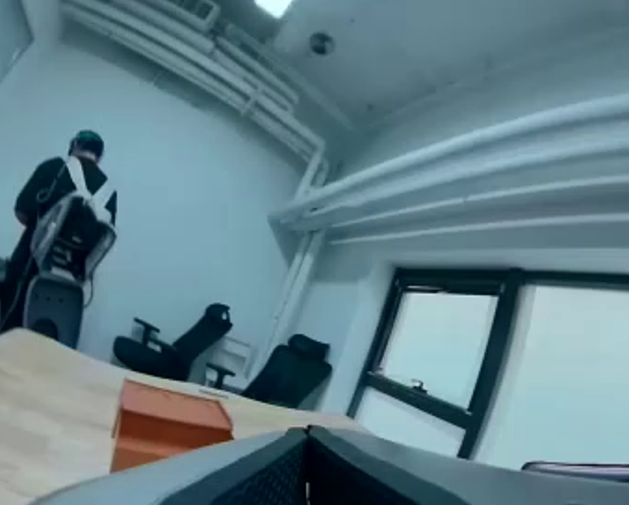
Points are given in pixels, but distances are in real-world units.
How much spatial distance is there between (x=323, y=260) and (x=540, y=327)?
1806 millimetres

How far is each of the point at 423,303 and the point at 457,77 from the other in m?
1.792

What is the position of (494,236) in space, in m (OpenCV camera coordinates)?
(0.962, -0.104, 1.388)

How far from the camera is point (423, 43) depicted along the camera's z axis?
1833 mm

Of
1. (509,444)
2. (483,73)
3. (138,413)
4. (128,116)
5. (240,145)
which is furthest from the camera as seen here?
(240,145)

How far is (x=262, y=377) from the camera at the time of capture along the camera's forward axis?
184.9 centimetres

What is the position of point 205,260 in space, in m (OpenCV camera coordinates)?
(-0.966, 0.061, 2.375)

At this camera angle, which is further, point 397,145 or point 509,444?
point 397,145

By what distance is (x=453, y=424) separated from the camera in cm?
130.5

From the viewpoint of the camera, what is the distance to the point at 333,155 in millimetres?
2953

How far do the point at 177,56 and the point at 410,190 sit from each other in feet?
7.062

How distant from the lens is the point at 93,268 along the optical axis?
1186 millimetres

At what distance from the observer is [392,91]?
2375mm

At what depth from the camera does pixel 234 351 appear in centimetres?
242.7

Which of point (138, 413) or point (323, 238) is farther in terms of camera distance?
point (323, 238)

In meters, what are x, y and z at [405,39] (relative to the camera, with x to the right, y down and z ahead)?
(0.691, -1.614, 1.864)

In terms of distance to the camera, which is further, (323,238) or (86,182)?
(323,238)

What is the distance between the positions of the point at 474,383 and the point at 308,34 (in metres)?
2.782

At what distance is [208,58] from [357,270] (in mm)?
2123

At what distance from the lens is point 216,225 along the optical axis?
8.058 ft

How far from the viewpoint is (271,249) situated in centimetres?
274.8

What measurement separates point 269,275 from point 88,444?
2395mm

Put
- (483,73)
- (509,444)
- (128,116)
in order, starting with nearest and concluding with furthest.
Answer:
(509,444), (483,73), (128,116)
